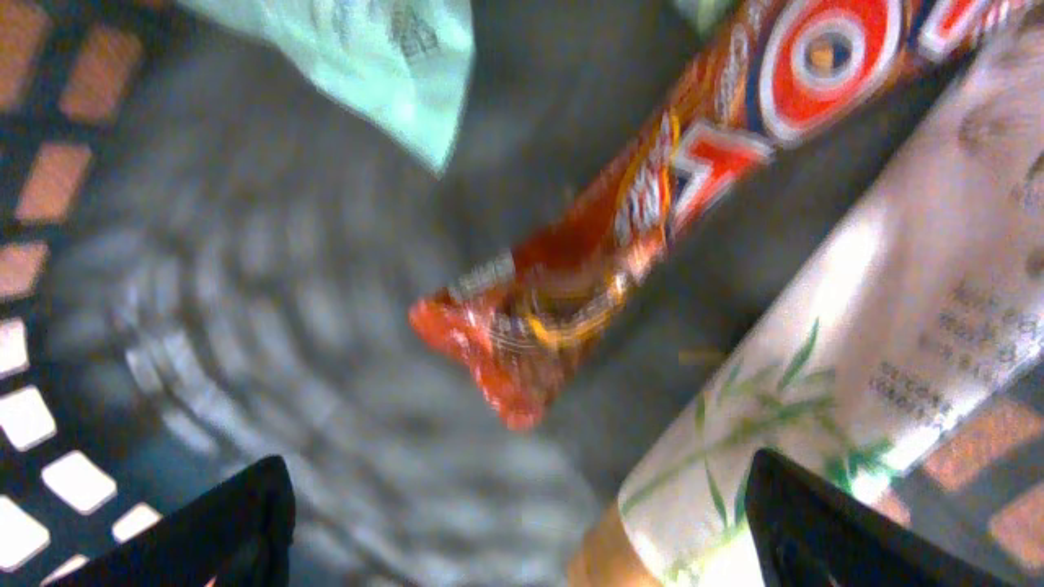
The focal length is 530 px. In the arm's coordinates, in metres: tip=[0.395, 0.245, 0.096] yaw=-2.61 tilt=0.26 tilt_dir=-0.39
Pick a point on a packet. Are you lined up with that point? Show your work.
Packet: pixel (806, 56)
Where the gripper would land: (547, 381)
Offset right in the image ≈ 0.049 m
Offset up in the image ≈ 0.076 m
Image right, in the arm's axes = (cos(yaw), sin(yaw)) = (cos(-2.61), sin(-2.61)) = (-0.862, -0.507)
Image up, in the arm's axes = (-sin(yaw), cos(yaw)) = (0.507, -0.862)
Move = offset right × image right + offset up × image up = 0.049 × (-0.862, -0.507) + 0.076 × (0.507, -0.862) = (-0.004, -0.090) m
New position = tip + move = (0.395, 0.245) + (-0.004, -0.090) = (0.391, 0.155) m
Length of the move = √((-0.004)² + (-0.090)²) = 0.090 m
Lined up (within 0.02 m)? 0.090 ≥ 0.02, so no
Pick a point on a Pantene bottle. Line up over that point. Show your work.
Pantene bottle: pixel (901, 331)
Where the gripper would land: (547, 381)
Offset right in the image ≈ 0.075 m
Offset up in the image ≈ 0.023 m
Image right, in the arm's axes = (cos(yaw), sin(yaw)) = (cos(-2.61), sin(-2.61)) = (-0.862, -0.507)
Image up, in the arm's axes = (-sin(yaw), cos(yaw)) = (0.507, -0.862)
Move = offset right × image right + offset up × image up = 0.075 × (-0.862, -0.507) + 0.023 × (0.507, -0.862) = (-0.053, -0.058) m
New position = tip + move = (0.395, 0.245) + (-0.053, -0.058) = (0.342, 0.187) m
Length of the move = √((-0.053)² + (-0.058)²) = 0.079 m
Already lined up (within 0.02 m)? 0.079 ≥ 0.02, so no
